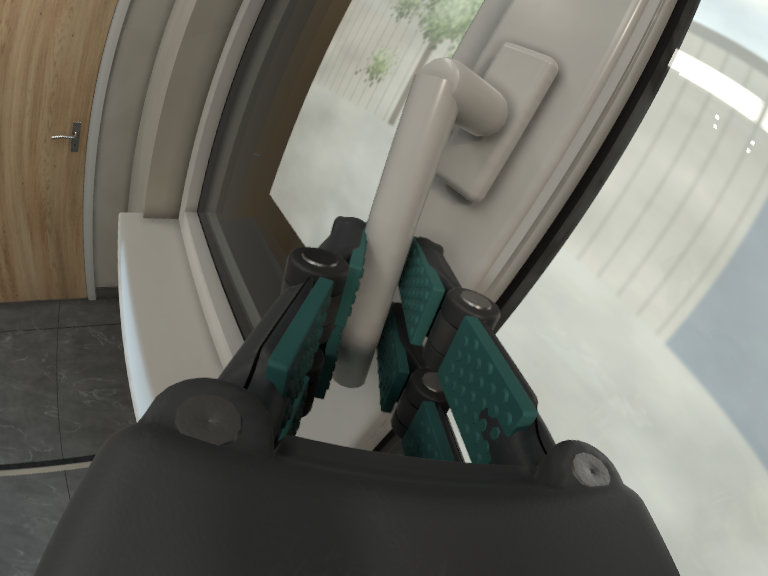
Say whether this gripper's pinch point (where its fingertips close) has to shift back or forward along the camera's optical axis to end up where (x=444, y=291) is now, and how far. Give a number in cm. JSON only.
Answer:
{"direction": "back", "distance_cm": 3.3}

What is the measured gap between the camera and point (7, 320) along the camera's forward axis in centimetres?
114.7

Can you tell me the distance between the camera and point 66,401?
1124mm

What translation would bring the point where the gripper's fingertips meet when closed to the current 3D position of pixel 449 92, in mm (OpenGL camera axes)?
(25, 67, 32)

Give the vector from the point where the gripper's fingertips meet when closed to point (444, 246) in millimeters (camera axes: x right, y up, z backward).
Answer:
(32, 25, -28)

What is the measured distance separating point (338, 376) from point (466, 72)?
123 mm

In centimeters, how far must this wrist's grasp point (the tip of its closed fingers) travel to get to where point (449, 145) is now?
7.5

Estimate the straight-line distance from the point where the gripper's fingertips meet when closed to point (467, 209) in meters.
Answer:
0.06

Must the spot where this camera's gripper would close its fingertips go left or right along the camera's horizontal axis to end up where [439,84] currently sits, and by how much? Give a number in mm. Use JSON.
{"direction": "right", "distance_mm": 21}

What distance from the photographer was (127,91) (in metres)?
1.10

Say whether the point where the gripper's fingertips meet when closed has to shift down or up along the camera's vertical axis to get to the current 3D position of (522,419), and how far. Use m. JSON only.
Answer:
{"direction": "down", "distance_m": 0.017}

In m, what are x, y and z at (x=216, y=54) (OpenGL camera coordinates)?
(-0.319, 0.444, -0.512)

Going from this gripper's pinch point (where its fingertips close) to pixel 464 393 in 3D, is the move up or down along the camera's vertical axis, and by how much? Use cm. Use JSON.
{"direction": "down", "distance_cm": 1.8}

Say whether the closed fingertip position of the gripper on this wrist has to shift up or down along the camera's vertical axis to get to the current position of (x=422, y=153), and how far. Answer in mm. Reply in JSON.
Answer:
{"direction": "up", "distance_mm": 48}

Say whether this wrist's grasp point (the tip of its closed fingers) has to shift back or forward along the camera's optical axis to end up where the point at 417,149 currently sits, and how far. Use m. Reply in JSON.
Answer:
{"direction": "back", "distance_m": 0.025}

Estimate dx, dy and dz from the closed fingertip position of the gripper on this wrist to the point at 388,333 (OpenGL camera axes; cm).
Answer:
(0.6, -1.1, -0.4)

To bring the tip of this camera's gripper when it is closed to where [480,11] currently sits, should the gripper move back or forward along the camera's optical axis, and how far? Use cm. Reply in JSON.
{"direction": "forward", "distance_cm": 2.3}

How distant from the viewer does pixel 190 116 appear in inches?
22.41

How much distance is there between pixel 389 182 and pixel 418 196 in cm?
1.0

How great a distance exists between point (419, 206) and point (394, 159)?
1.8 cm
